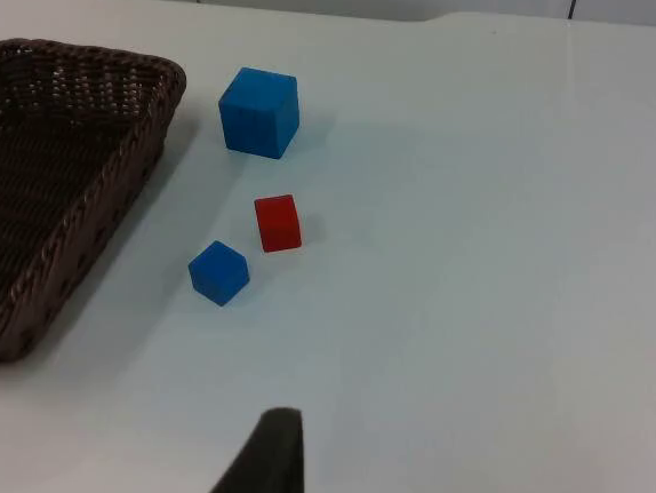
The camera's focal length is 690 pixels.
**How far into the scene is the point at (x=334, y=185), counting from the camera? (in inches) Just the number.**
22.5

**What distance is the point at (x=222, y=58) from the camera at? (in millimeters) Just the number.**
704

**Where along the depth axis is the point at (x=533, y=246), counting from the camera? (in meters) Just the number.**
0.517

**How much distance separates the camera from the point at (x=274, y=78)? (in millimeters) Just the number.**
589

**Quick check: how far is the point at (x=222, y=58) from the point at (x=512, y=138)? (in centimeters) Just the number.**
29.9

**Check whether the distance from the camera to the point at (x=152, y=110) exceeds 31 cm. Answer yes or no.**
yes

